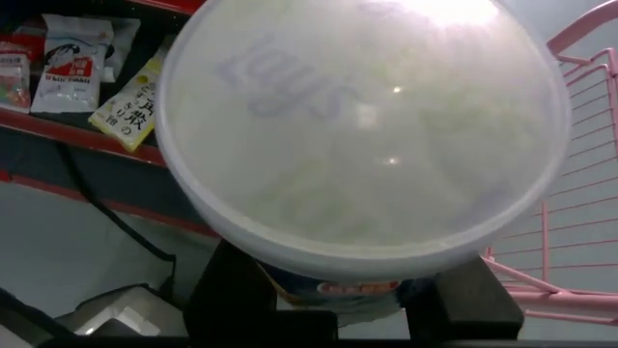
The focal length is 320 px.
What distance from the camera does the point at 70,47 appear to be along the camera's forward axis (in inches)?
26.40

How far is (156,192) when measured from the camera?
101.2cm

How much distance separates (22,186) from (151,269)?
529 mm

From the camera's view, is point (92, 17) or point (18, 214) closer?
point (92, 17)

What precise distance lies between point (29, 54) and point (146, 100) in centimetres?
26.4

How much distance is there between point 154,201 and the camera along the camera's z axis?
1.005m

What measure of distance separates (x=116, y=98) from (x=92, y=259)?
2.061 feet

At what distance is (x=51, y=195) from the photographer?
41.73 inches

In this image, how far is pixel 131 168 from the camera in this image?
103.6 centimetres

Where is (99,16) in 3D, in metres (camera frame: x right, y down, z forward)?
(-0.487, -0.373, 0.745)

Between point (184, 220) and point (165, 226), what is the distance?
0.105 metres

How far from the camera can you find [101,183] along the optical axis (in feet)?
3.340

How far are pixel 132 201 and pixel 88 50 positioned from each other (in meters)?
0.492

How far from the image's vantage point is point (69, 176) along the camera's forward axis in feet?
3.357

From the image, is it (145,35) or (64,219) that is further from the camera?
(64,219)

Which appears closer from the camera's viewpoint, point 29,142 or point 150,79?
point 150,79

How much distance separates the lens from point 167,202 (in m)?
1.003

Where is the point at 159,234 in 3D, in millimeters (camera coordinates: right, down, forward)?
(-485, 195, 1047)

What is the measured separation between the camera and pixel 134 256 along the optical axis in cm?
101.9

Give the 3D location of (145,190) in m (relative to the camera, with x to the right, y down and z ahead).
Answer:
(-0.515, 0.050, 1.012)

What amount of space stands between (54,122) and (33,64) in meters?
0.137
